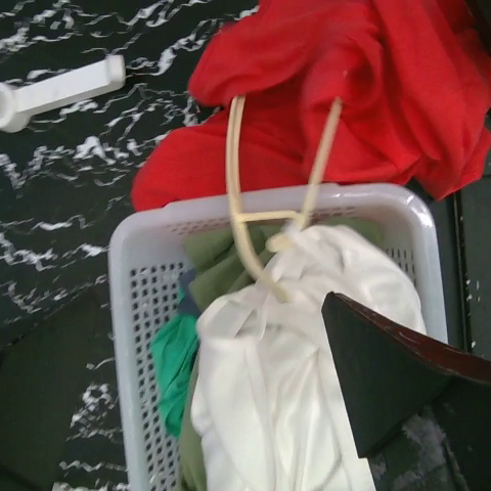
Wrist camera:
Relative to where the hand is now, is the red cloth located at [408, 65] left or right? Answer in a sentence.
The red cloth located at [408, 65] lies to the gripper's right.
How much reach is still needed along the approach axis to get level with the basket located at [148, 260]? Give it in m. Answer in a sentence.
Looking down the gripper's axis, the fingertips are behind the basket located at [148, 260] by 0.160 m.
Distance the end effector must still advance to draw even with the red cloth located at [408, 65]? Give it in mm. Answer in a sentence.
The forward offset of the red cloth located at [408, 65] from the gripper's fingertips along the tool axis is 200 mm.
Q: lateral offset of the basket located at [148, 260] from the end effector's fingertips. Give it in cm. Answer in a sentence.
The side-to-side move that centers the gripper on the basket located at [148, 260] is 6.4 cm to the left.
